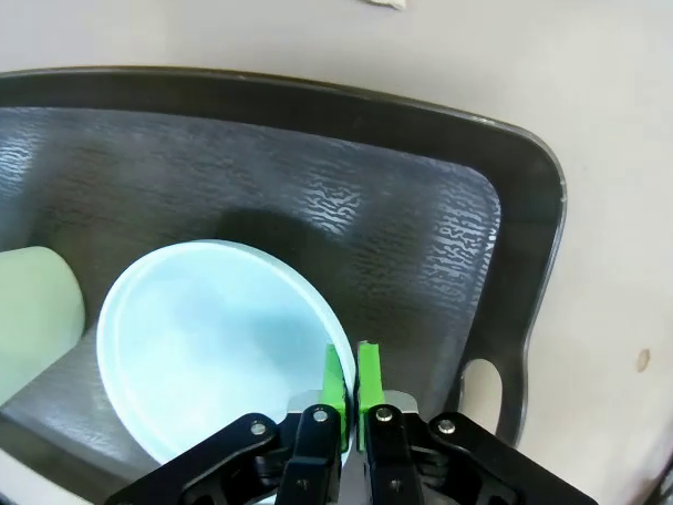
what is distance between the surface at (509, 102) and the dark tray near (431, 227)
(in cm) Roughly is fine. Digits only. 7
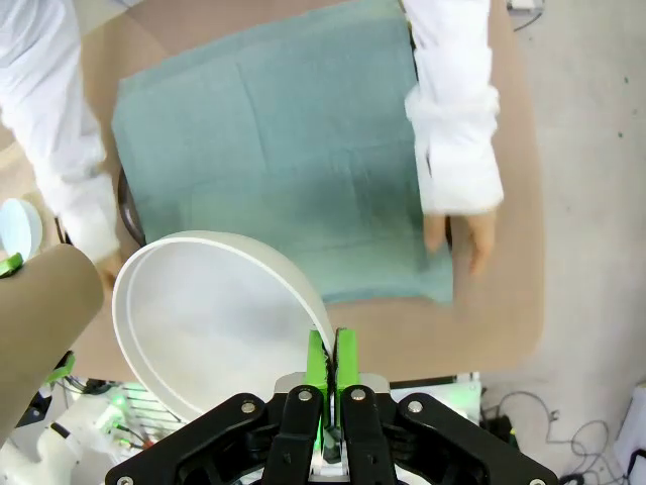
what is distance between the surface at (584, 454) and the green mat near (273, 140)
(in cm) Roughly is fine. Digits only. 224
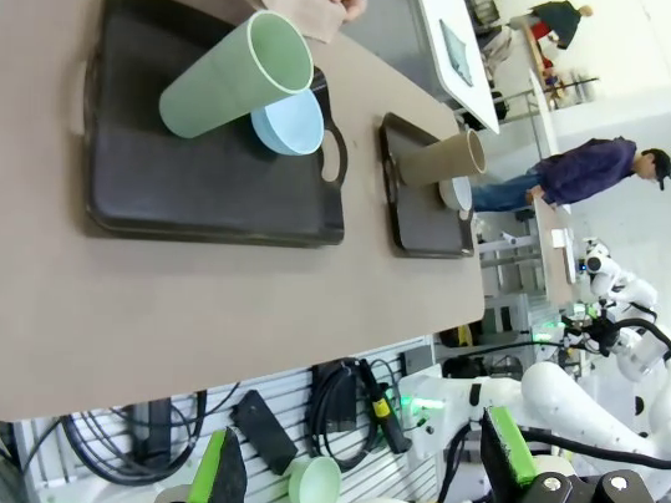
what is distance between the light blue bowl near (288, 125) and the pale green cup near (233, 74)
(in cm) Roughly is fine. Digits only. 18
